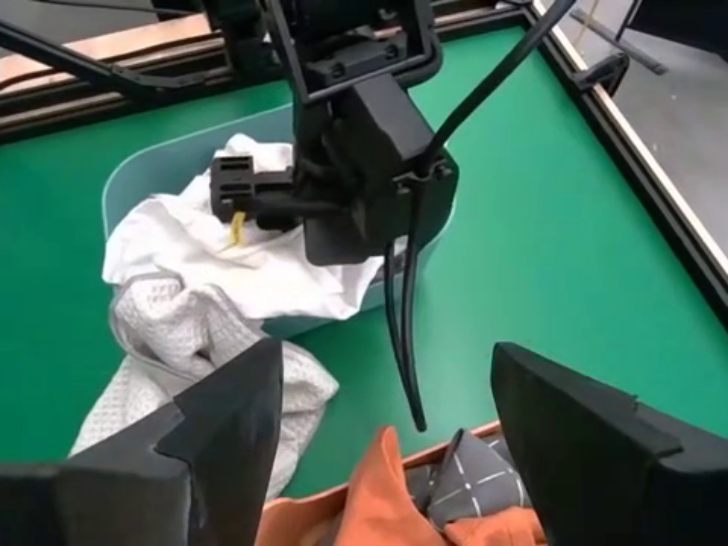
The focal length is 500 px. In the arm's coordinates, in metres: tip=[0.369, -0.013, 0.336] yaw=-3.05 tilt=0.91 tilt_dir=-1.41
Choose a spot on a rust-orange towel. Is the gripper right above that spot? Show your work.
Rust-orange towel: pixel (361, 493)
Spot straight below the gripper: (394, 498)
Error right in the image: about -0.020 m
Error up in the image: about 0.003 m
Image right, in the arm's axes = (cos(yaw), sin(yaw)) = (cos(-3.05), sin(-3.05)) = (-0.996, -0.091)
Image up, in the arm's axes = (-sin(yaw), cos(yaw)) = (0.091, -0.996)
Move = error right * image right + error up * image up = -0.020 * (-0.996, -0.091) + 0.003 * (0.091, -0.996) = (0.020, -0.001) m
Target = tip + move = (0.369, -0.013) + (0.020, -0.001) = (0.389, -0.014) m
Distance to move = sqrt(0.020^2 + (-0.001)^2) = 0.02002 m
Lined up (within 0.02 m)? 0.02002 >= 0.02, so no
